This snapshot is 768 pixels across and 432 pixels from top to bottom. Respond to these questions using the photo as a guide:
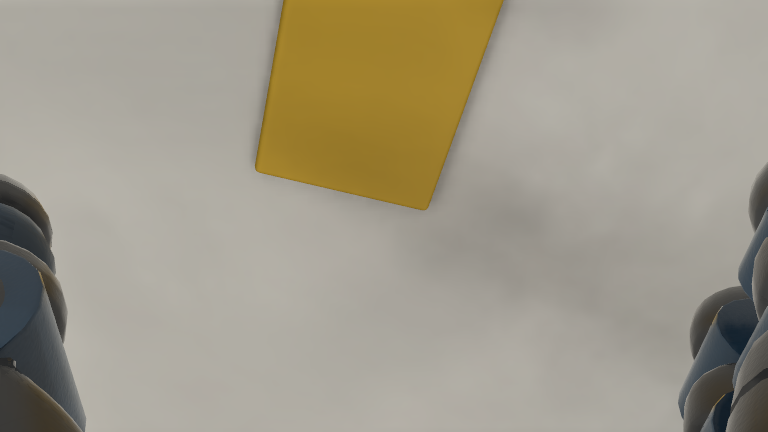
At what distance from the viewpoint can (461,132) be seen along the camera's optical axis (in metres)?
0.199

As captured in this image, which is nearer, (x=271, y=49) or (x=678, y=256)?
(x=271, y=49)

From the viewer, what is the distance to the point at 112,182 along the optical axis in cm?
21.1

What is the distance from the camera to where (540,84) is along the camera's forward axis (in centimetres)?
19.0

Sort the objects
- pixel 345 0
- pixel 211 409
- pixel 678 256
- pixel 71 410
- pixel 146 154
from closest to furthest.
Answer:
pixel 71 410 → pixel 345 0 → pixel 146 154 → pixel 678 256 → pixel 211 409

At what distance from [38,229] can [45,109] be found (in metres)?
0.112

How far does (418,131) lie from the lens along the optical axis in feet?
0.640

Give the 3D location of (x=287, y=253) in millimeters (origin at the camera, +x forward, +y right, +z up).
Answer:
(227, -35, -14)

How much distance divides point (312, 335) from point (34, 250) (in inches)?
6.29

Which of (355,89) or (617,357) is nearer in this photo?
(355,89)

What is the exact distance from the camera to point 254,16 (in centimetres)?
18.0

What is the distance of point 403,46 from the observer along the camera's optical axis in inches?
7.09

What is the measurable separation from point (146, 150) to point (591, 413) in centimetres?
21.3

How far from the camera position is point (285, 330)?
0.814ft

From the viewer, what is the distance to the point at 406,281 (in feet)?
0.766

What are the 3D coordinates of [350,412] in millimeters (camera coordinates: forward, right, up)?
(275, -15, -87)

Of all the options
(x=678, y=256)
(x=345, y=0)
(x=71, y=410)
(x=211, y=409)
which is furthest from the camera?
(x=211, y=409)

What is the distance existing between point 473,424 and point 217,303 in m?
0.127

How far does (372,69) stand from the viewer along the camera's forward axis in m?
0.184

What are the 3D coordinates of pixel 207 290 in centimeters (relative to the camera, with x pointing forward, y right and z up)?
(23.7, -6.7, -2.8)

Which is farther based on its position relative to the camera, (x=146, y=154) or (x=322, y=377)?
(x=322, y=377)

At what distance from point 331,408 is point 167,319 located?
0.267 feet

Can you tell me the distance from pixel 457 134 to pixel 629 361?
0.129m
